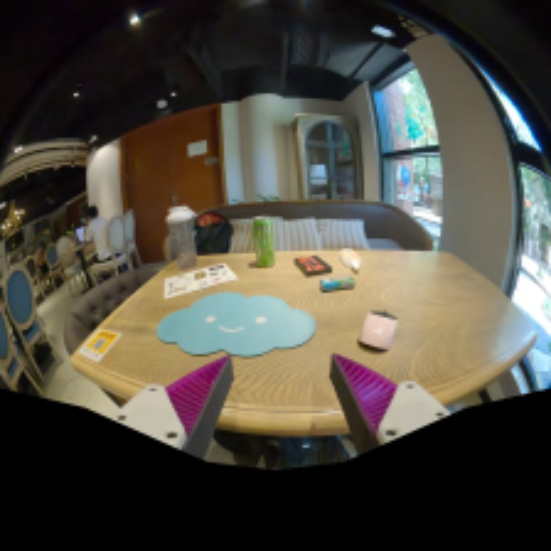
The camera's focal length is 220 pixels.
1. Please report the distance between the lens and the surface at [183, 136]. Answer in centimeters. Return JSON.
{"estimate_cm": 252}
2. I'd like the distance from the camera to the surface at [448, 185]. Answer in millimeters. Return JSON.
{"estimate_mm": 944}
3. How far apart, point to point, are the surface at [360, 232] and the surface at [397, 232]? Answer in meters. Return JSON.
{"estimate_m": 0.30}
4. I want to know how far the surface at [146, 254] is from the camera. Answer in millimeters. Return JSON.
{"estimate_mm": 3146}
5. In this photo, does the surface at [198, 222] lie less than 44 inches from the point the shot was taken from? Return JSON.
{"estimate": false}
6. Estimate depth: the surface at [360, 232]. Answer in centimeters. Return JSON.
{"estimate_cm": 136}
